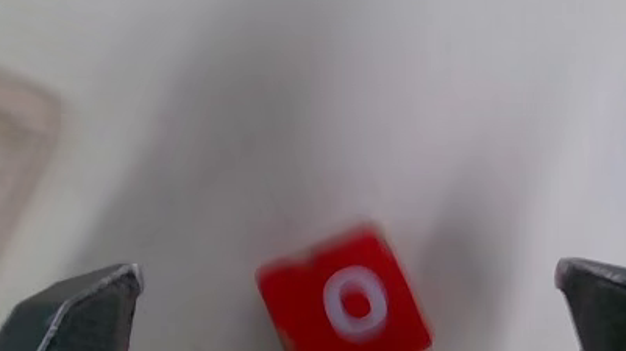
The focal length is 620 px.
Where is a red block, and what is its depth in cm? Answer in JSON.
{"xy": [339, 301], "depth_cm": 13.1}
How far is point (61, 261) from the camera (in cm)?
14.6
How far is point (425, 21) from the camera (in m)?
0.162
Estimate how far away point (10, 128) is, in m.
0.152
